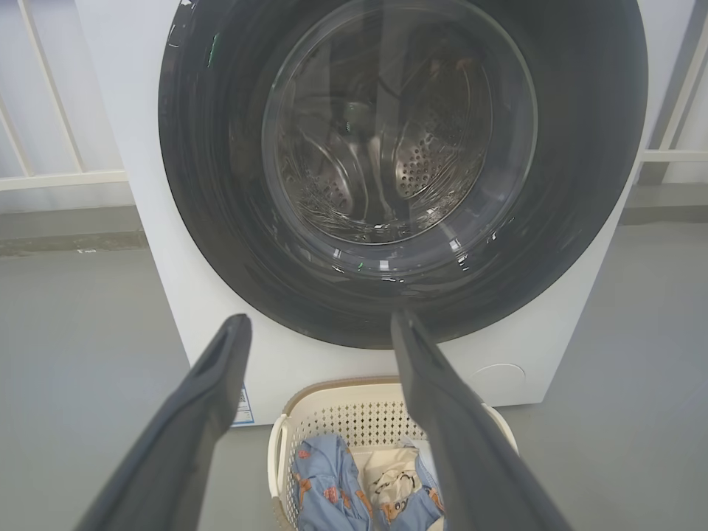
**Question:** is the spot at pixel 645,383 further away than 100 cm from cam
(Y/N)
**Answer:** N.

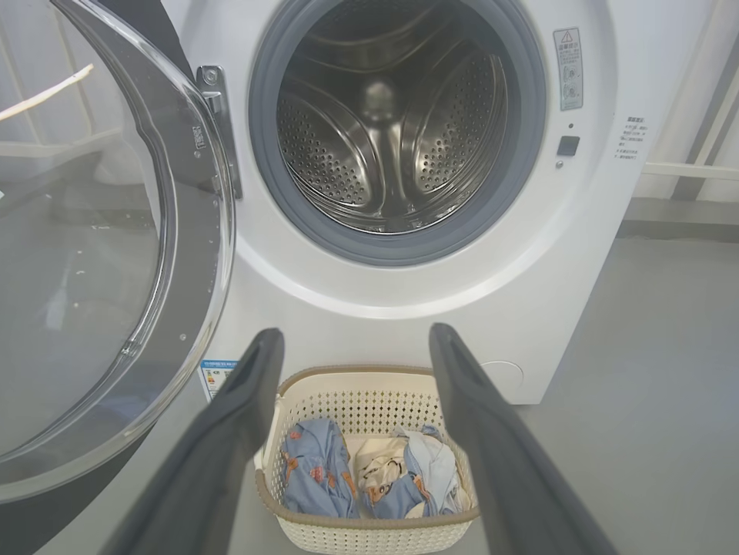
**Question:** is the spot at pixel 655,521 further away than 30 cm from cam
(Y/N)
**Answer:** Y.

